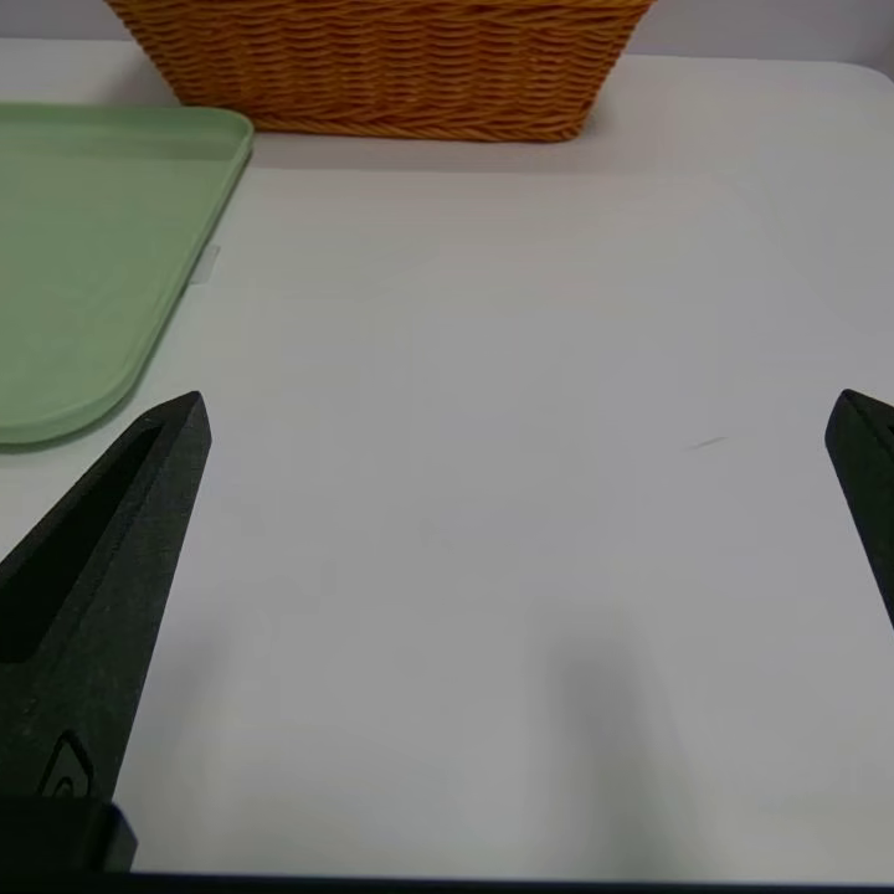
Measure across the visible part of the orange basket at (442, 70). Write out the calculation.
Actual span ≈ 23.5 cm
Opposite edges: (159, 70), (609, 70)
Span in the image = 609 - 159 = 450 px
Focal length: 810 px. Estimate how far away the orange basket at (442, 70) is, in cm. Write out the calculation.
Distance from the camera = focal length · actual span / span in the image = 810 · 23.5 / 450 = 42.3 cm
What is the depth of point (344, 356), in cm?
29.8
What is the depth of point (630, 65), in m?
0.542
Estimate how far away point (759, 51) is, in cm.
55.8
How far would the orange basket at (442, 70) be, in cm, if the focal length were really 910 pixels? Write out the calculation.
Distance from the camera = focal length · actual span / span in the image = 910 · 23.5 / 450 = 47.5 cm
